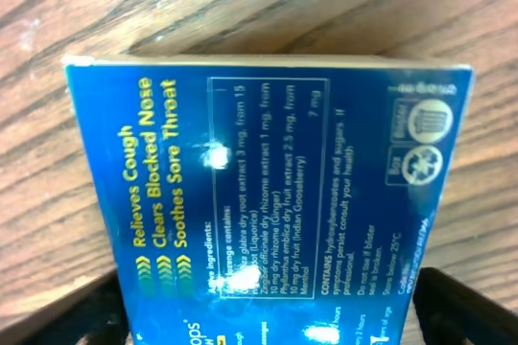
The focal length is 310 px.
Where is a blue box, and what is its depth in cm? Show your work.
Position in the image: (270, 157)
Endpoints: (99, 200), (438, 200)
Size in the image = 438 - 99 = 339 px
Physical size ≈ 7.7 cm
Distance = focal length × physical size / size in the image = 310 × 7.7 / 339 = 7.0 cm
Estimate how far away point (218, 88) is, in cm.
6.2
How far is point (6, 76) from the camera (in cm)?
9.0
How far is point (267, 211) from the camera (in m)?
0.071
